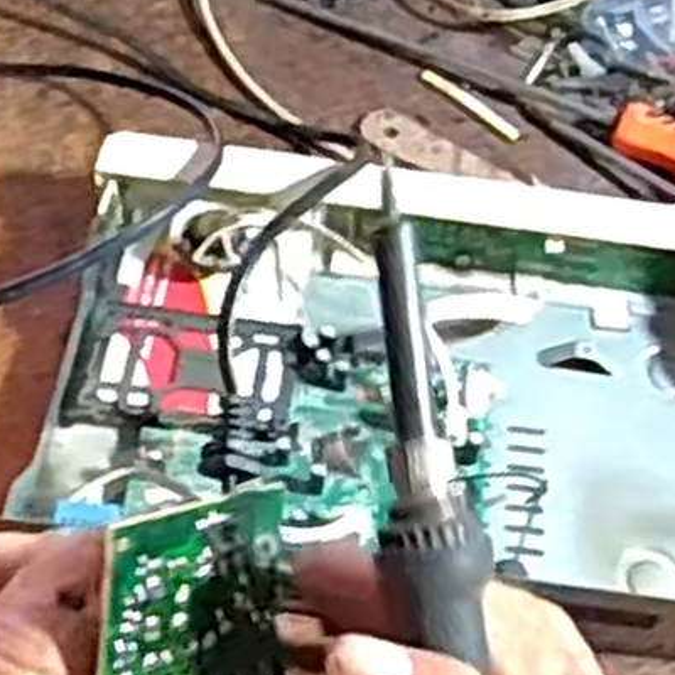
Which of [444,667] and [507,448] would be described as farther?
[507,448]

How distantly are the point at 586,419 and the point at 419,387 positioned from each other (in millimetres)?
180

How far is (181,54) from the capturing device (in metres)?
0.509

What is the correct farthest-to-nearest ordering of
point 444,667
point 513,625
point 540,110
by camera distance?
1. point 540,110
2. point 513,625
3. point 444,667

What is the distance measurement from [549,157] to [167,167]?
0.153m

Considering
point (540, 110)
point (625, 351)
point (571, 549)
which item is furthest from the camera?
point (540, 110)

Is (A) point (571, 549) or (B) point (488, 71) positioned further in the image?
(B) point (488, 71)

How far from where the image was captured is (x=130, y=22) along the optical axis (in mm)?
519

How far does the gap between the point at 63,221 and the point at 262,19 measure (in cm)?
13.1

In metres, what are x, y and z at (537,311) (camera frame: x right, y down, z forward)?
(0.068, -0.009, 0.441)

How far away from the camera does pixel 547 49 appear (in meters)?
0.526

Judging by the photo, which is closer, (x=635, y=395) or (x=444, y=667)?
(x=444, y=667)

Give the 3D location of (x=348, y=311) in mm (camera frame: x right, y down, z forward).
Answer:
(4, -9, 429)

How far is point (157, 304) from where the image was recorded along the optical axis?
0.421 meters

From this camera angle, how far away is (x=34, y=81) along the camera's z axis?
495 millimetres

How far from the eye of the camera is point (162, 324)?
0.415 meters

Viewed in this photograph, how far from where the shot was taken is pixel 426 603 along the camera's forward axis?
248mm

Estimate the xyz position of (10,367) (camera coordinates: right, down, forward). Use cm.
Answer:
(-10.3, 0.9, 41.9)

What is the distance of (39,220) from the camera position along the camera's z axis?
455mm

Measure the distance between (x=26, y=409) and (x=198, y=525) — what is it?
0.159 metres

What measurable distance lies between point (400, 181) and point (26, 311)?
0.130 metres

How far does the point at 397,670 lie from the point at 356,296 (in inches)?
8.42

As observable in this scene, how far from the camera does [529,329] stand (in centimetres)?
43.7
